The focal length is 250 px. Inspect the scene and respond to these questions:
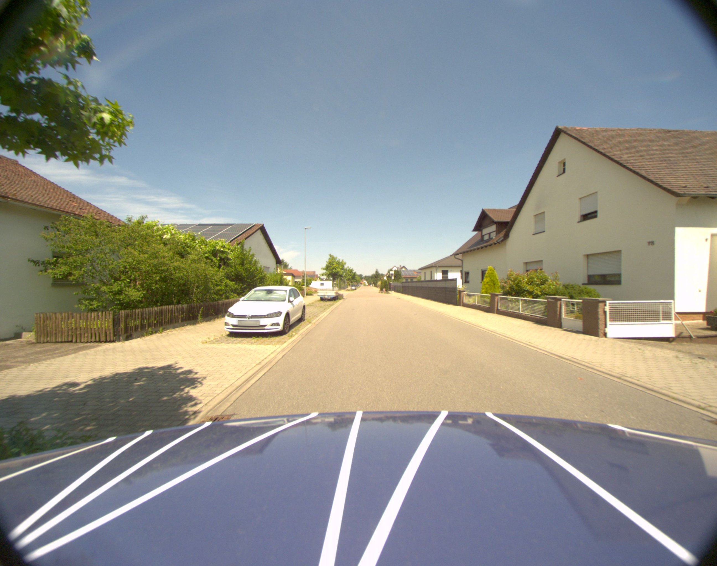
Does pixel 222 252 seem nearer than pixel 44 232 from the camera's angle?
No

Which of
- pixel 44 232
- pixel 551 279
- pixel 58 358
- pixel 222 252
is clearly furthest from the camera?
pixel 222 252

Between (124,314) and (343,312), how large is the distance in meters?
9.33

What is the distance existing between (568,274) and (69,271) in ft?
61.5

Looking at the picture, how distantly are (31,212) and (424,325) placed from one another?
38.2ft

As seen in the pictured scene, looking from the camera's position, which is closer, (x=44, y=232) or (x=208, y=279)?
(x=44, y=232)

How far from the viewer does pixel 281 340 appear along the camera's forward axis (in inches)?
295

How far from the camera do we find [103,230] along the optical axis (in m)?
7.16

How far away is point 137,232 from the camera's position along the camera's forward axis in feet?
25.5

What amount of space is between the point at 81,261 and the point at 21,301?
183 cm

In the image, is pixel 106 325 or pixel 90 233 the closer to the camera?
pixel 106 325

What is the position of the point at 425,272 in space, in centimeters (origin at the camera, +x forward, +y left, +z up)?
(4627, -1200, 254)

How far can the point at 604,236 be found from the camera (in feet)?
34.1

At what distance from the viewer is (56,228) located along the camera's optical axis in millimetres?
7310

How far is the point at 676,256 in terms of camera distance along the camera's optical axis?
8187mm

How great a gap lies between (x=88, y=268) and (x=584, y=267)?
18.2m

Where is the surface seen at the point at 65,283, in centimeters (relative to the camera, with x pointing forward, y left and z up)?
(738, 862, 7)

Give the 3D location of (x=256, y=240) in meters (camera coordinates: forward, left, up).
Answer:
(21.95, 9.05, 3.93)

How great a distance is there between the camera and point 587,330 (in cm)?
706

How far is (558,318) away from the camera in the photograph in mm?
8140

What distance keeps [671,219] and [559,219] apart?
14.8ft

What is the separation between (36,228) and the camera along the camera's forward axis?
6981 mm

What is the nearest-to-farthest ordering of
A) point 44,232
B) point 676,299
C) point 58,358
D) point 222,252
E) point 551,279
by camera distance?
point 58,358, point 44,232, point 676,299, point 551,279, point 222,252
